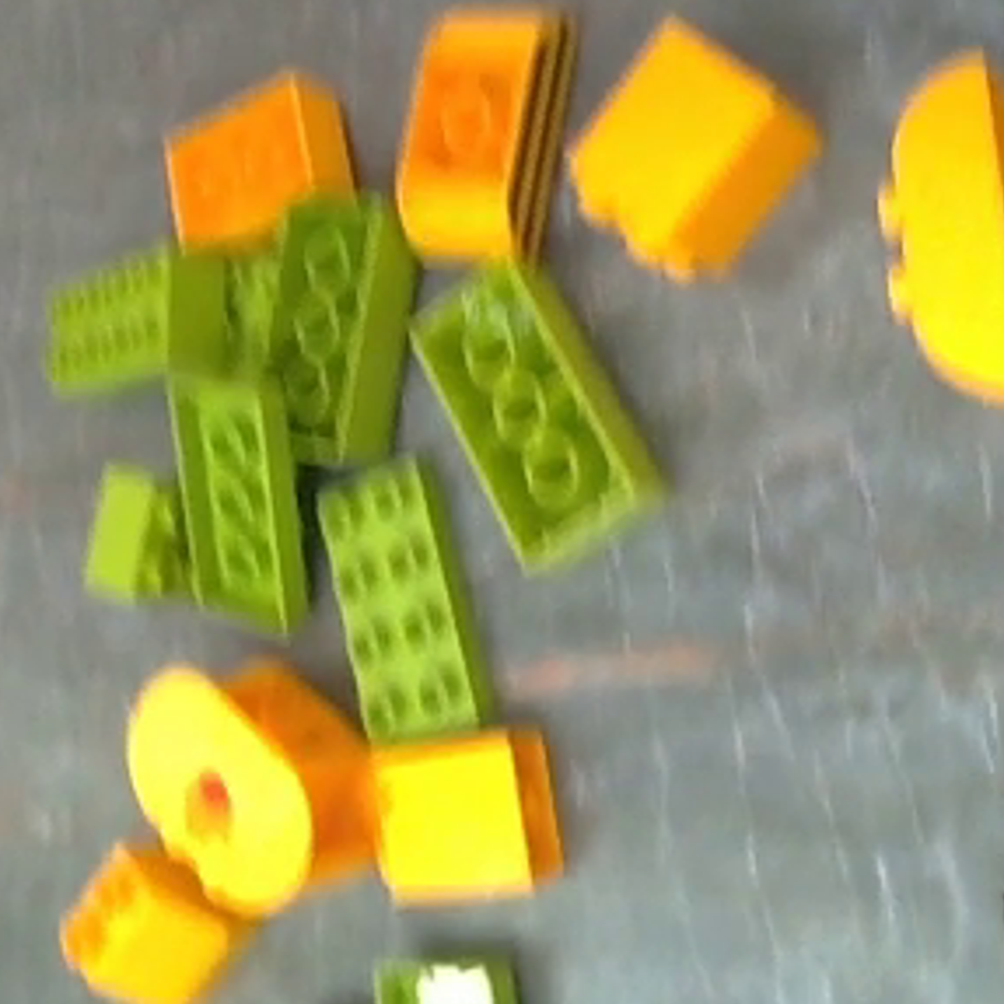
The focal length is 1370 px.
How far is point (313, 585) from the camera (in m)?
0.359
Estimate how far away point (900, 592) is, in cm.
27.6
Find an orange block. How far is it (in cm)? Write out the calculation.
Position in the image: (271, 152)
Edge pixels: (173, 206), (340, 119)
Size in the image = √((340 − 173)² + (206 − 119)²) = 188 px
Actual size ≈ 5.3 cm
Distance from the camera = focal length × actual size ÷ size in the image = 1370 × 5.3 ÷ 188 = 38.6 cm
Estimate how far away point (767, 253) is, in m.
0.305
